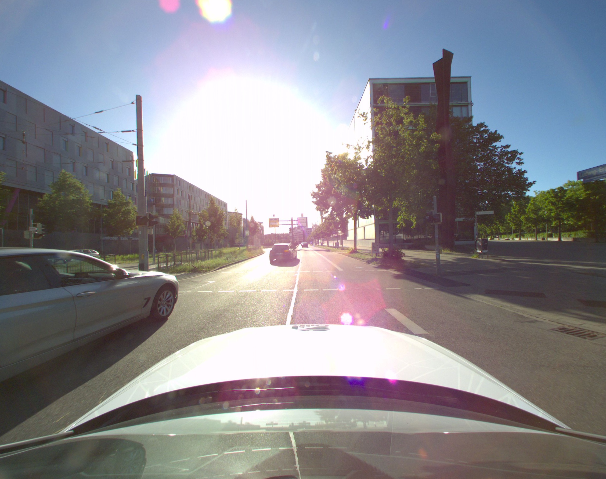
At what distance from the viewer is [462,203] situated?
2464 centimetres

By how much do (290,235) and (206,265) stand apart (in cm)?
3717

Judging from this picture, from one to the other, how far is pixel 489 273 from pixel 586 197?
30.0 m

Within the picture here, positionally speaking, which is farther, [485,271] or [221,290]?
[485,271]

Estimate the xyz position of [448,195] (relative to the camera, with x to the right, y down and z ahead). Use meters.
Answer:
(12.50, -3.72, 20.06)

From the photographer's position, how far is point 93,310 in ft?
10.2

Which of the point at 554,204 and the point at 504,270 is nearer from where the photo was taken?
the point at 504,270

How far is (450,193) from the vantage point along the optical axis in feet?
66.1

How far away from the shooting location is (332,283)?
867 centimetres

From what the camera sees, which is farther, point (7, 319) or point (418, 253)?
point (418, 253)

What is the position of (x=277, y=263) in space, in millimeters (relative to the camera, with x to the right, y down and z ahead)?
(-2225, 1862, 17135)

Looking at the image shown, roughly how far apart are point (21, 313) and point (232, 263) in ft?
45.3

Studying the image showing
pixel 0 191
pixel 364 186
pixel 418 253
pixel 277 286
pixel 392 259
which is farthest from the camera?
pixel 0 191

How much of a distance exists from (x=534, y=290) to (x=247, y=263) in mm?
15626

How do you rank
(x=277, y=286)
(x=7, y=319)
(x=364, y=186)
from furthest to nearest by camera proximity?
(x=364, y=186), (x=277, y=286), (x=7, y=319)

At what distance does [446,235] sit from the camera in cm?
2110

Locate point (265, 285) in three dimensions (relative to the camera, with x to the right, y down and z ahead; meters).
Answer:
(-1.55, 1.71, 8.33)

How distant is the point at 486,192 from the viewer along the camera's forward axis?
23133 millimetres

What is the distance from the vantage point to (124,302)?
11.9 feet

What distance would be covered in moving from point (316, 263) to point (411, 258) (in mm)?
7386

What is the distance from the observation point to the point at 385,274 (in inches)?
432

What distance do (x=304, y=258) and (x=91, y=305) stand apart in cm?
1831

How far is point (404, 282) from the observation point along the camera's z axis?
8785 millimetres
